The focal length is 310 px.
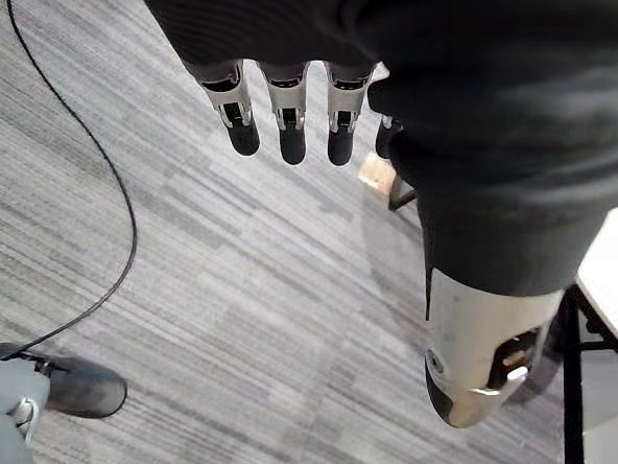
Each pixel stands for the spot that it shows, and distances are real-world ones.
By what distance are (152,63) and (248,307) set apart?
0.56m

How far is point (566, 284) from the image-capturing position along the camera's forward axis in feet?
0.20

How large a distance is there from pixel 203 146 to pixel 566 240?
0.72 meters

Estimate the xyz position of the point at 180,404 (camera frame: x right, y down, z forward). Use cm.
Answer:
(-22.1, 29.8, 55.5)

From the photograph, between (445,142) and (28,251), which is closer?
(445,142)

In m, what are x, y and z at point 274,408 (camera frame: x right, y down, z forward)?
(-0.066, 0.337, 0.607)

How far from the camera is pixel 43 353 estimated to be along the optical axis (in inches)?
20.14

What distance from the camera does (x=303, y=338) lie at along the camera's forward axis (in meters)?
0.66

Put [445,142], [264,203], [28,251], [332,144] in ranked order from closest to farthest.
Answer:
[445,142] → [332,144] → [28,251] → [264,203]

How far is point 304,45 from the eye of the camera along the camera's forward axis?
0.08 meters

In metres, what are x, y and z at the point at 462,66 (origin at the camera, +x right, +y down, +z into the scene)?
(0.023, -0.024, 0.046)

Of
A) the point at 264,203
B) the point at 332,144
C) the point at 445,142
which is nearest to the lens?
the point at 445,142

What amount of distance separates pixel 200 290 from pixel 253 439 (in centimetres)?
29.0

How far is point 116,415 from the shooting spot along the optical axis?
0.52 metres

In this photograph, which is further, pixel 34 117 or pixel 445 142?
pixel 34 117

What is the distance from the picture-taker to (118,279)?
1.890 feet

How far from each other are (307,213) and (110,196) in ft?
1.27

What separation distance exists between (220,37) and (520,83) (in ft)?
0.23

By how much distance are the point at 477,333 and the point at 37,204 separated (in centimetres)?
70.9

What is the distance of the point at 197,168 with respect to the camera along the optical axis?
26.78 inches

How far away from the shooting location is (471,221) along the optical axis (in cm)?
5.7

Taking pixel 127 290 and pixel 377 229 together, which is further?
pixel 377 229

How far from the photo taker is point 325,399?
646mm
